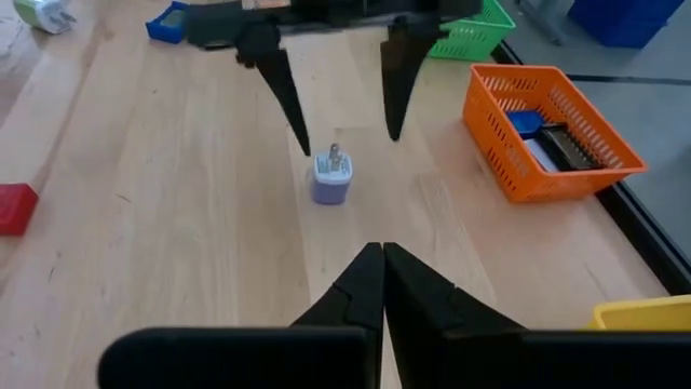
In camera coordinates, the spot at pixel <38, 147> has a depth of 28.2 cm.
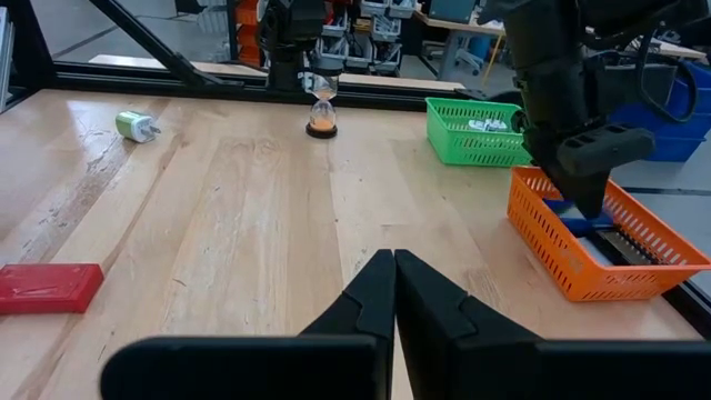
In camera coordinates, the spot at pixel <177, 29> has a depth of 326.2 cm.
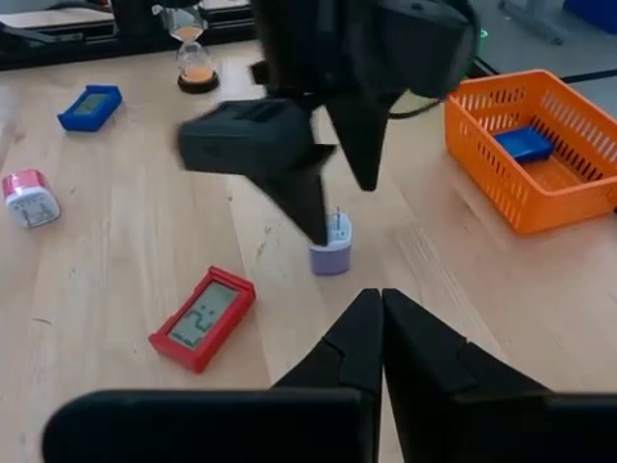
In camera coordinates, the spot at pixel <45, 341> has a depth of 27.5 cm.
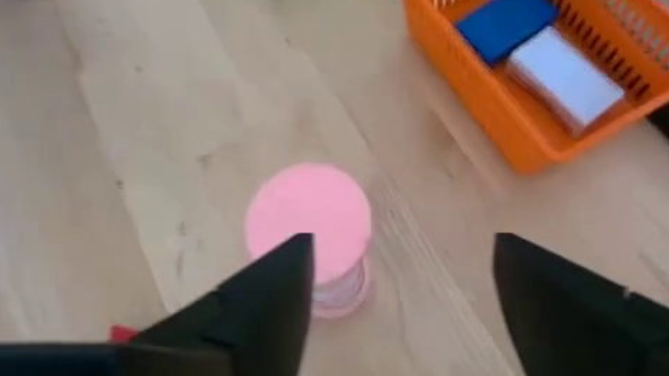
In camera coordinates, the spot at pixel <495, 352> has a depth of 22.8 cm.
